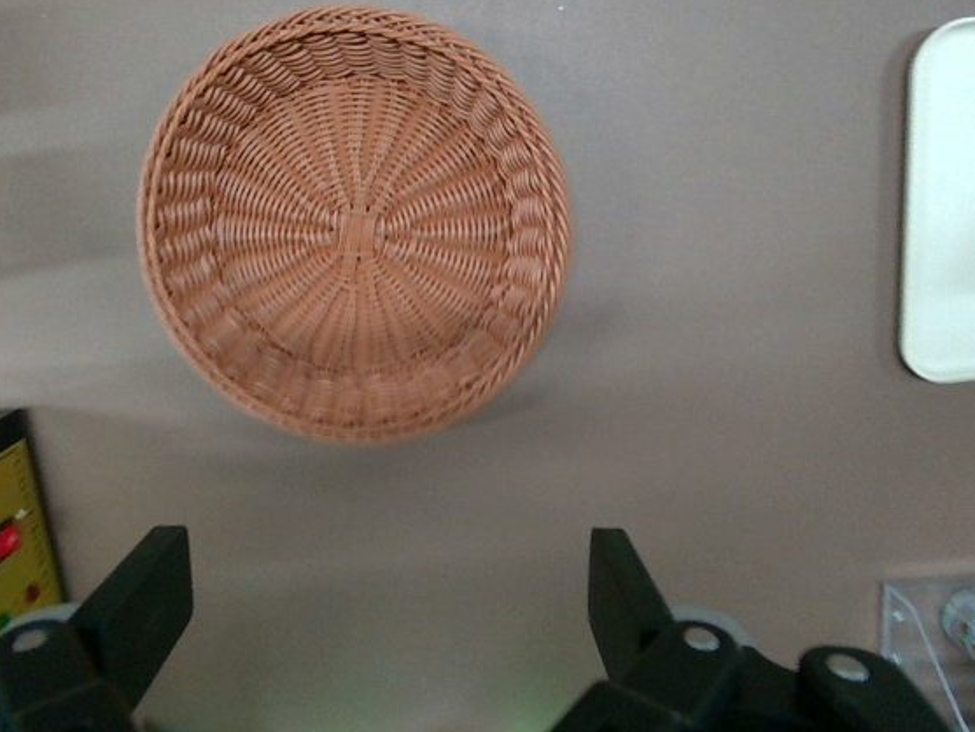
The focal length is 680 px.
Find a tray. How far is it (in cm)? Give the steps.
Pixel: (953, 198)
Edge pixels: (949, 23), (949, 382)
Size in pixels = 382 - 23 = 359 px
Real size ≈ 26.3 cm
Depth = focal length · real size / size in pixels = 680 · 26.3 / 359 = 49.8 cm
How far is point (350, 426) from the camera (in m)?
0.49
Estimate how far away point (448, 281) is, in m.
0.51
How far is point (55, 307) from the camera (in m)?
0.53
